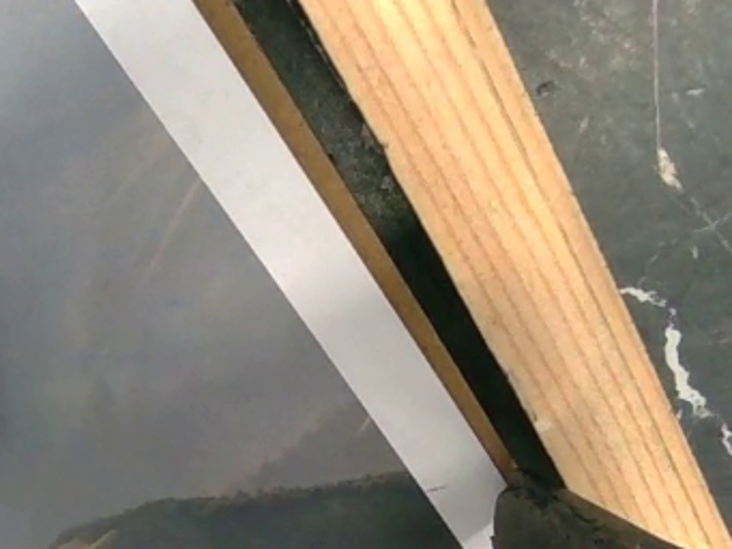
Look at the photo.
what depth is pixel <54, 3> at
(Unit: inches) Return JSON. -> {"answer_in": 4.5}
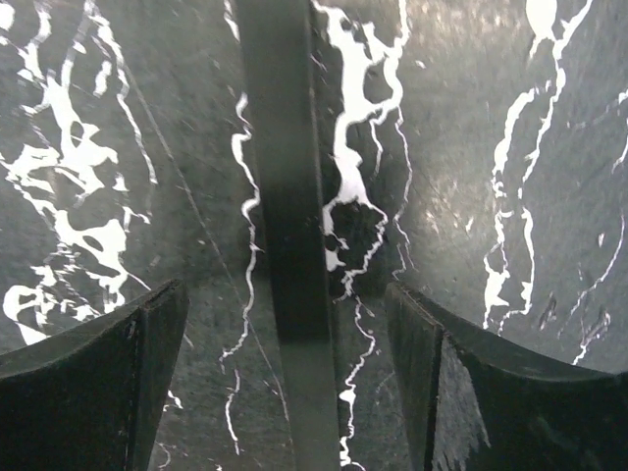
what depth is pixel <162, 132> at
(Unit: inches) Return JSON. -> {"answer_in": 5.8}
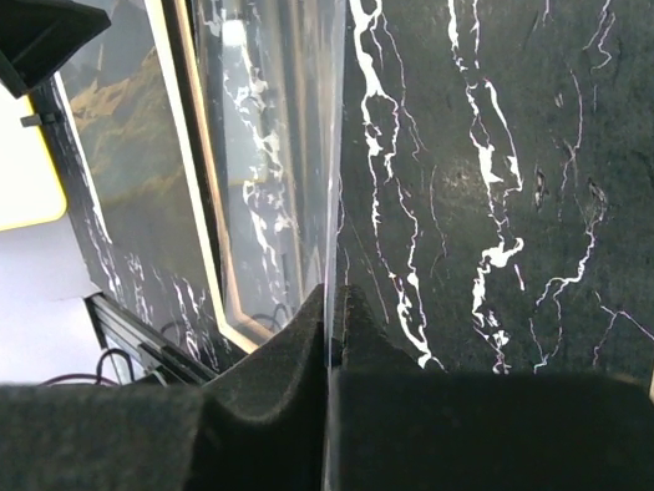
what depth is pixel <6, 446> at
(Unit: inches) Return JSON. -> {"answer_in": 1.3}
